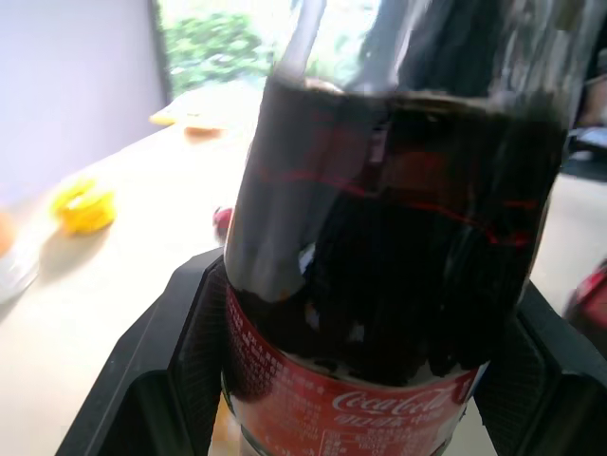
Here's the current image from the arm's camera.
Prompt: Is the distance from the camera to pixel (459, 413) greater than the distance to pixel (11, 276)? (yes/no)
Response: no

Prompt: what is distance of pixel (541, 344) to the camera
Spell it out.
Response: sixty millimetres

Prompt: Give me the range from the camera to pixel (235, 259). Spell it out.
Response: sixty-three millimetres

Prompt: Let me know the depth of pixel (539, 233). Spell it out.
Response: sixty-one millimetres

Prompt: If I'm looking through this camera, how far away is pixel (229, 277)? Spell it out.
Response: sixty-five millimetres

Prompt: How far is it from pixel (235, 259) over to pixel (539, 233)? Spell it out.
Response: fifty-one millimetres

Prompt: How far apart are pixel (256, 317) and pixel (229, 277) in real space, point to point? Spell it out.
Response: nine millimetres

